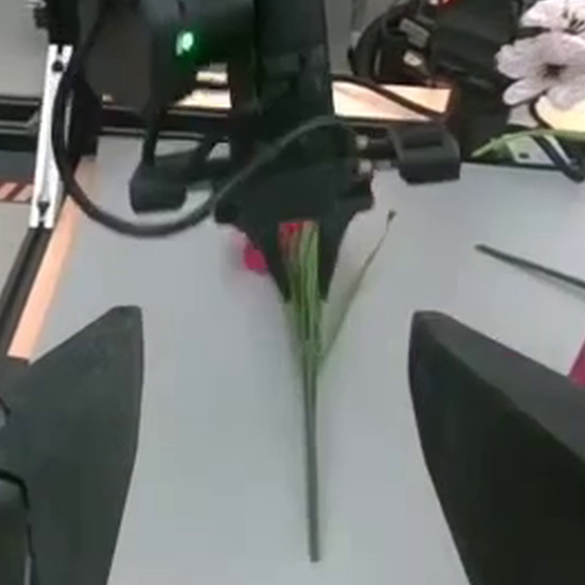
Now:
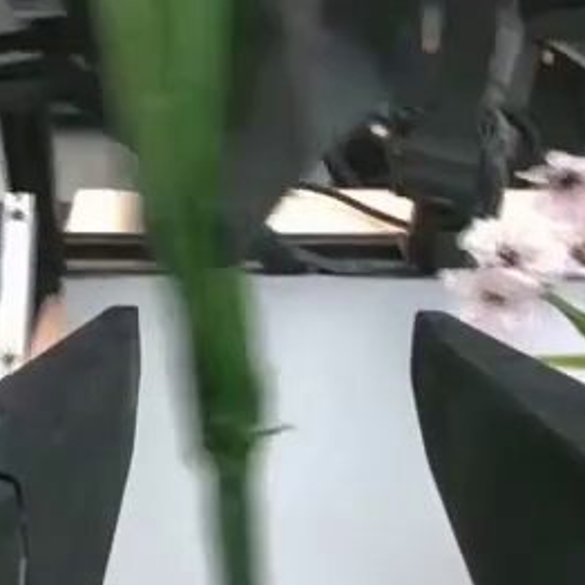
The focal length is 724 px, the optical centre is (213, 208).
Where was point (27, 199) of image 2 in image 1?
[67, 52]
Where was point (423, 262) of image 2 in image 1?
[461, 146]
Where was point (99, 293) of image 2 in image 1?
[131, 153]
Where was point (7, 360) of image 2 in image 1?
[42, 208]
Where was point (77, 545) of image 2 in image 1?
on the gripper
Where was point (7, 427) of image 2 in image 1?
on the gripper
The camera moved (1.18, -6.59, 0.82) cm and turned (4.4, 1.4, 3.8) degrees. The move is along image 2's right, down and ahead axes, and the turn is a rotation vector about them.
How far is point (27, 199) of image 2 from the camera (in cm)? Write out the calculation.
Same point in image 1: (67, 52)
Lens distortion: small
Without the rotation = (67, 52) rotated by (-4.4, -1.4, -3.8) degrees = (42, 119)
Parallax in y = 119 − 199 = -80 px
Pixels from centre = 119 − 208 = -89 px
Depth = (focal length × move down − pixels from centre × move ahead) ÷ parallax = (724 × (-6.59) − (-89) × 0.82) ÷ (-80) = (-4771.16 − (-72.98)) ÷ (-80) = -4698.18 ÷ (-80) = 58.7 cm
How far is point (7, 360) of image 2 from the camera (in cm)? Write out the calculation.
Same point in image 1: (42, 208)
Lens distortion: small
Without the rotation = (42, 208) rotated by (-4.4, -1.4, -3.8) degrees = (25, 276)
Parallax in y = 276 − 360 = -84 px
Pixels from centre = 276 − 208 = 68 px
Depth = (focal length × move down − pixels from centre × move ahead) ÷ parallax = (724 × (-6.59) − 68 × 0.82) ÷ (-84) = (-4771.16 − 55.76) ÷ (-84) = -4826.92 ÷ (-84) = 57.5 cm
